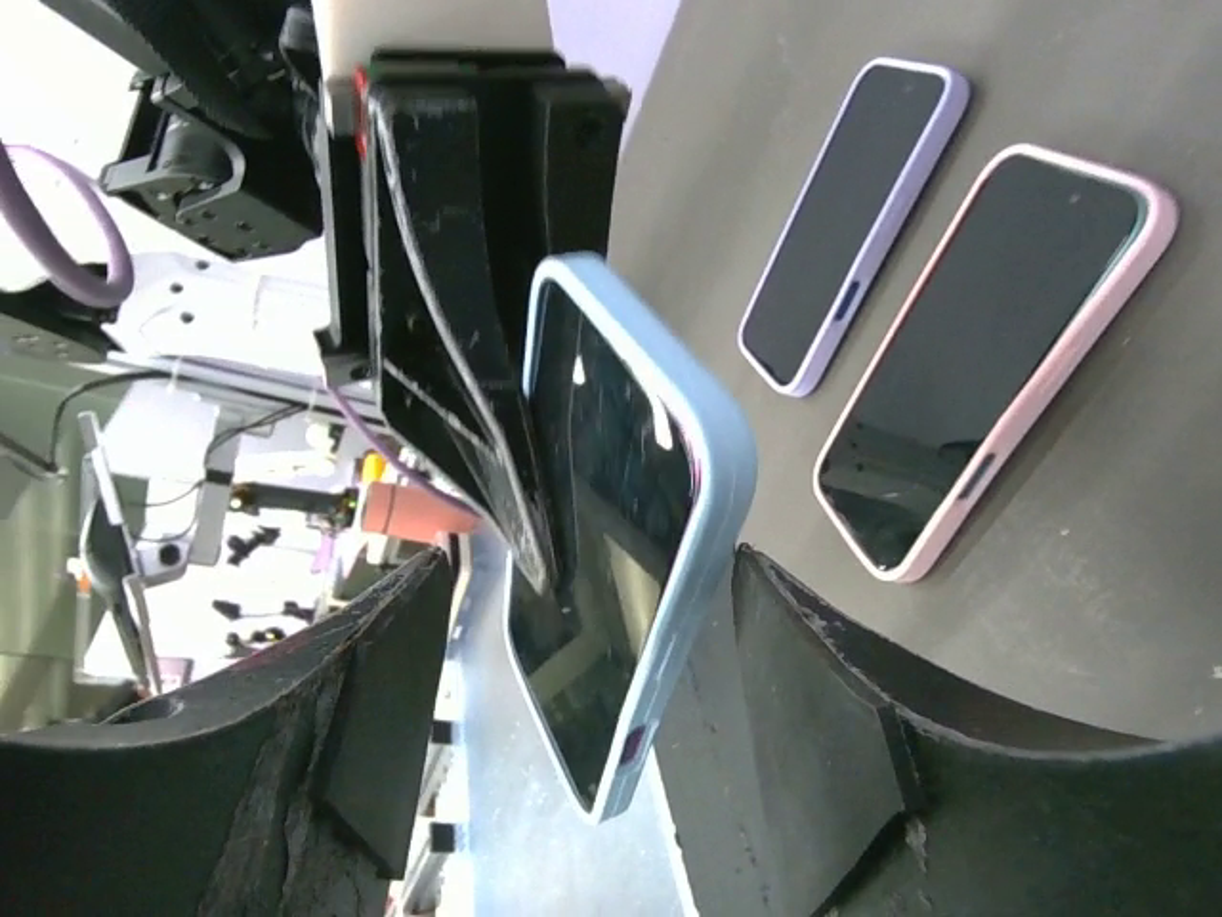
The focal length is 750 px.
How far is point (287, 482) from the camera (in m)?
1.424
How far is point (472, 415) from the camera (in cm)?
20.3
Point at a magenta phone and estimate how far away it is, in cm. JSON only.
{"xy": [1054, 237], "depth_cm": 23.5}
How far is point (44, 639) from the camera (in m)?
4.076
